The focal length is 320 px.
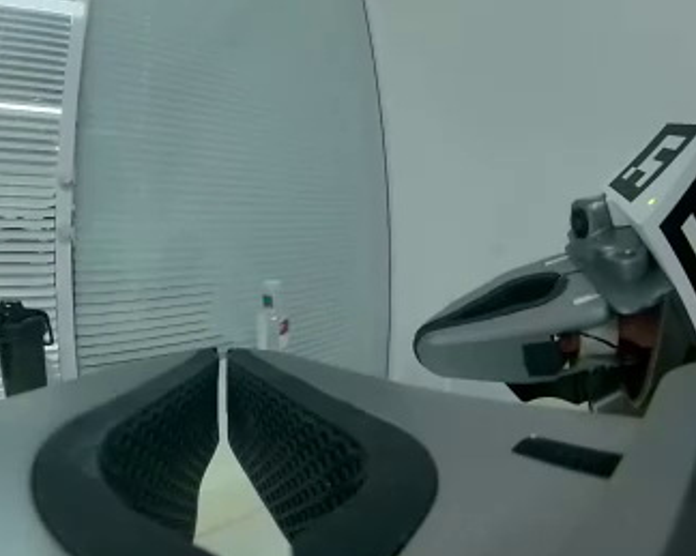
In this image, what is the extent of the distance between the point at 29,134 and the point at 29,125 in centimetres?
1.9

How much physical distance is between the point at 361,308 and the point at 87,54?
47.03 inches

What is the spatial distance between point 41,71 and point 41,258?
1.328 feet

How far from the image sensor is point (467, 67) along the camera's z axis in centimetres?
114.9

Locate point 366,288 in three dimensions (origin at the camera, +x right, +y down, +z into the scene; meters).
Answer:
(0.069, 0.041, 1.298)

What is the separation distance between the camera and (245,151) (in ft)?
2.642

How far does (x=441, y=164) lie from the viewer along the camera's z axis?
4.120 feet

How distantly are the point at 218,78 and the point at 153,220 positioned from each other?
1.424ft

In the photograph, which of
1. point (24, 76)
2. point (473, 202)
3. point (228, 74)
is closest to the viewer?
point (24, 76)

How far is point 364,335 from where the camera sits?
51.86 inches

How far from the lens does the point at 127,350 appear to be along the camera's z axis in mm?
617

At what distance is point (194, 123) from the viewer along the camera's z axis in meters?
0.671

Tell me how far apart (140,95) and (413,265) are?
1.140m

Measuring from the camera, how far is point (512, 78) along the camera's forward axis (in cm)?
108.3

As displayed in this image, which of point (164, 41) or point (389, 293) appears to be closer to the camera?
point (164, 41)

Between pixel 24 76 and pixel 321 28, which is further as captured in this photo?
pixel 321 28

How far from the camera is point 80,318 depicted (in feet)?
1.718

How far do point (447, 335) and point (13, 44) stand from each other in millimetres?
847

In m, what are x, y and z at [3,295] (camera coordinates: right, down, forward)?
(-0.619, 0.078, 0.391)

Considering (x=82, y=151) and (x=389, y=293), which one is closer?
(x=82, y=151)

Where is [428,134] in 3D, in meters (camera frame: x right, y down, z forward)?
(0.346, -0.547, 1.261)

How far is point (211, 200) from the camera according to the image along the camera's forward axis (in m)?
0.738

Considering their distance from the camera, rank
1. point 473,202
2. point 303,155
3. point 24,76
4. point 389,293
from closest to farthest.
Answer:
1. point 24,76
2. point 303,155
3. point 473,202
4. point 389,293
